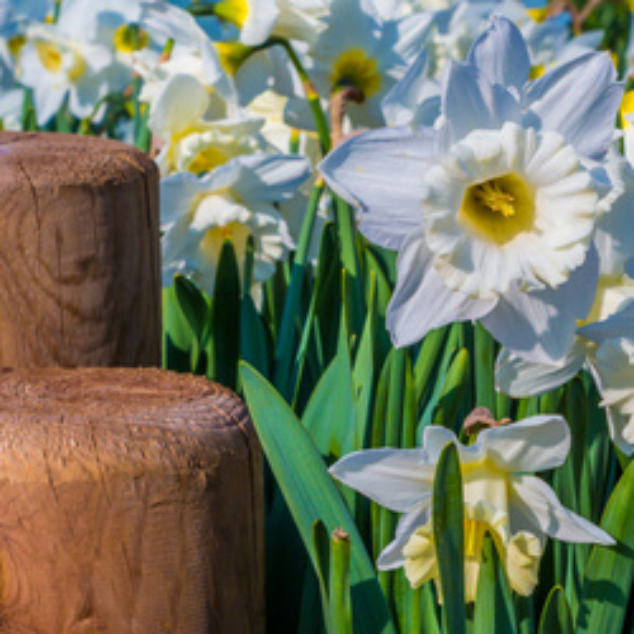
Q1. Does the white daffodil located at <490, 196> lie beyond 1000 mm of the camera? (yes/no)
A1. no

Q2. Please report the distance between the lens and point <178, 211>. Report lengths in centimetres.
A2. 91.3 cm

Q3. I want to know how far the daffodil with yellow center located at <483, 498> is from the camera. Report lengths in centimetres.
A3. 65.9 cm

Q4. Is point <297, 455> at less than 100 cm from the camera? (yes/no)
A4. yes

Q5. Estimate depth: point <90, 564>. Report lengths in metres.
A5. 0.642 m

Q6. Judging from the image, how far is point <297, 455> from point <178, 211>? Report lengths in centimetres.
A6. 23.7 cm

